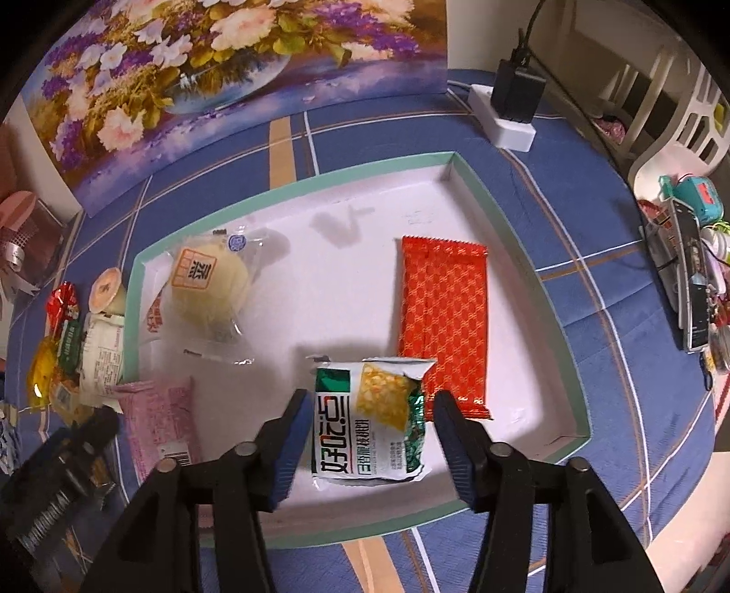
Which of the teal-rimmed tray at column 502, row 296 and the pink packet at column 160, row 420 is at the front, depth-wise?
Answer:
the pink packet
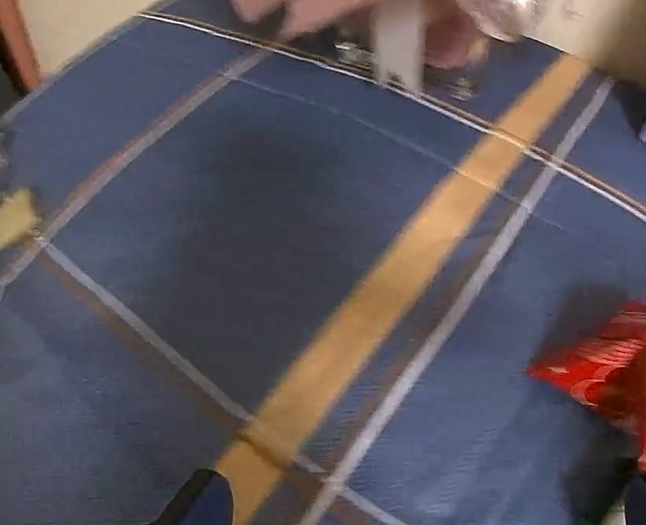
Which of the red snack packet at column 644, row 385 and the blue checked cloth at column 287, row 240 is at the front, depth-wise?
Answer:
the red snack packet
